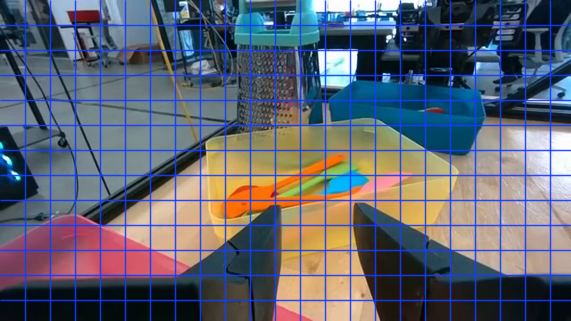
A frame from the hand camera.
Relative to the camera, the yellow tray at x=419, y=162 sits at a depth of 34.1cm.
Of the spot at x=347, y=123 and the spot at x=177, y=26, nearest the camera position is the spot at x=347, y=123.
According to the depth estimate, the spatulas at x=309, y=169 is 40.7cm from the camera.
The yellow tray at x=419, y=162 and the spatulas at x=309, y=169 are 14.3cm apart.
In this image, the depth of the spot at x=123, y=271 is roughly 23.7cm.
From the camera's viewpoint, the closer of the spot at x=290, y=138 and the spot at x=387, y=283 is the spot at x=387, y=283.
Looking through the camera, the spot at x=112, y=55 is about 530.2cm away.
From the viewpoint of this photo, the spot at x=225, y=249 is 7.1cm away.
